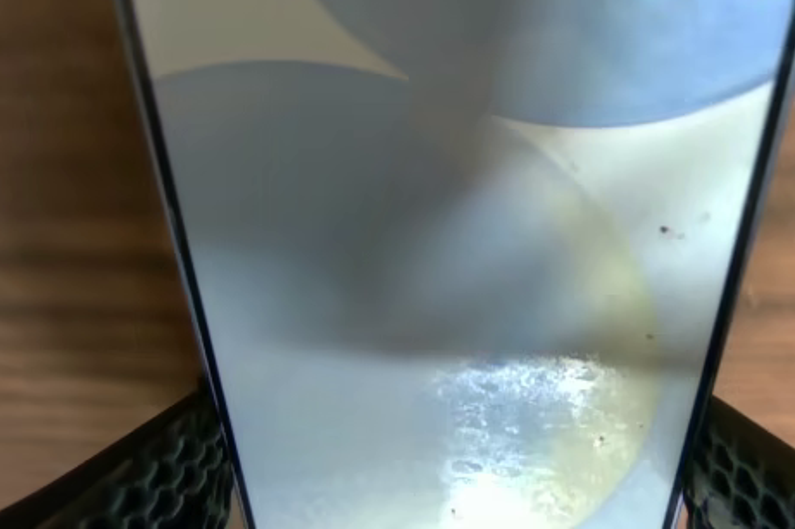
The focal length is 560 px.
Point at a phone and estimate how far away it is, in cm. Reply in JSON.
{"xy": [466, 95], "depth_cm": 6.9}
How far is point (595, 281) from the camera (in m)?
0.079
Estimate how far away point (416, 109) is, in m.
0.069
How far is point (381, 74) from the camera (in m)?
0.068
